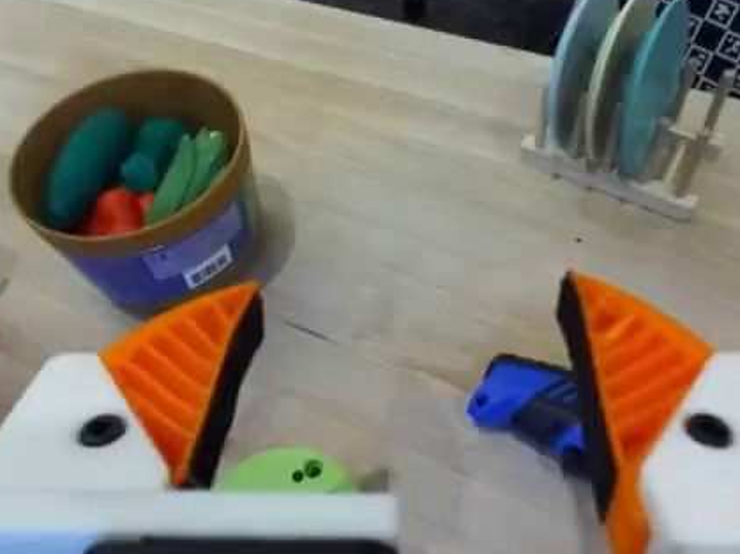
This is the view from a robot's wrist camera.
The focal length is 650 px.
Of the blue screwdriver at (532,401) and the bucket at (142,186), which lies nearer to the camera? Between the blue screwdriver at (532,401) and the bucket at (142,186), the one closer to the camera is the blue screwdriver.
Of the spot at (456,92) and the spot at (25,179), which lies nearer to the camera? Between the spot at (456,92) and the spot at (25,179), the one closer to the camera is the spot at (25,179).
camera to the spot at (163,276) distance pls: The camera sees the spot at (163,276) at a depth of 38.1 cm.
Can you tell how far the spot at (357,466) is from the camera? The picture puts the spot at (357,466) at a depth of 36.6 cm.
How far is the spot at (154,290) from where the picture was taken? Along the camera's viewing axis, the spot at (154,290) is 39.0 cm out.
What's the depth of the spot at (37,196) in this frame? The spot at (37,196) has a depth from the camera of 39.2 cm.
